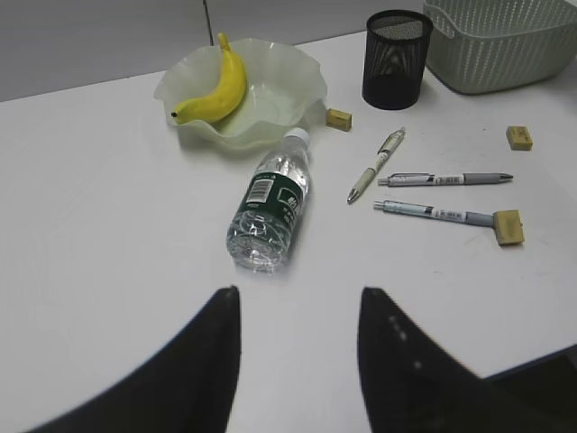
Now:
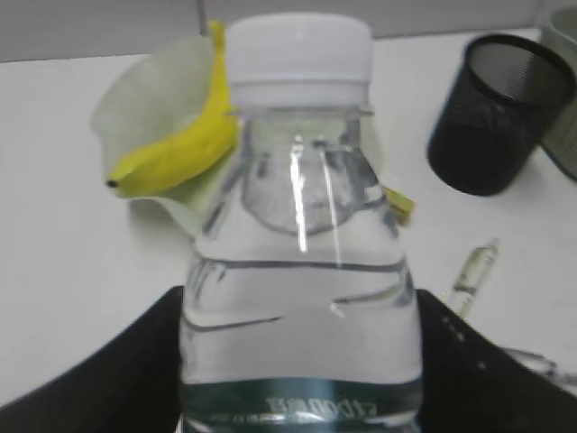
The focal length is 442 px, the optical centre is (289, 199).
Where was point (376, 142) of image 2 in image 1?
[329, 92]
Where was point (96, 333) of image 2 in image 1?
[175, 199]
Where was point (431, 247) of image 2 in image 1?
[366, 138]
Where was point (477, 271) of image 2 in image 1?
[390, 143]
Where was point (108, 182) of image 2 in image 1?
[172, 114]
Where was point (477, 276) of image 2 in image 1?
[390, 145]
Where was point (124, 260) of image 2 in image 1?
[184, 167]
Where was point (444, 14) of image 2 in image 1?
[367, 13]
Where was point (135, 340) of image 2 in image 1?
on the gripper
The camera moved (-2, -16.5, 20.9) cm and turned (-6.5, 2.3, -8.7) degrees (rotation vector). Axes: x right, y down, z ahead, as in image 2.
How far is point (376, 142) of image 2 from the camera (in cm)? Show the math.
In image 1: (329, 92)
Lens distortion: small
With the camera's turn undone = (329, 92) rotated by (6.5, -2.3, 8.7) degrees = (332, 44)
Shift in y = 44 - 142 = -98 px
Pixels from centre = 44 - 199 = -155 px
Depth = (focal length * move down - pixels from centre * move ahead) / shift = (442 * (-16.5) - (-155) * 20.9) / (-98) = (-7293 - (-3239.5)) / (-98) = -4053.5 / (-98) = 41.4 cm
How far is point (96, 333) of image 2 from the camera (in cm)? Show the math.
In image 1: (175, 199)
Lens distortion: small
With the camera's turn undone = (175, 199) rotated by (6.5, -2.3, 8.7) degrees = (160, 130)
Shift in y = 130 - 333 = -203 px
Pixels from centre = 130 - 199 = -69 px
Depth = (focal length * move down - pixels from centre * move ahead) / shift = (442 * (-16.5) - (-69) * 20.9) / (-203) = (-7293 - (-1442.1)) / (-203) = -5850.9 / (-203) = 28.8 cm
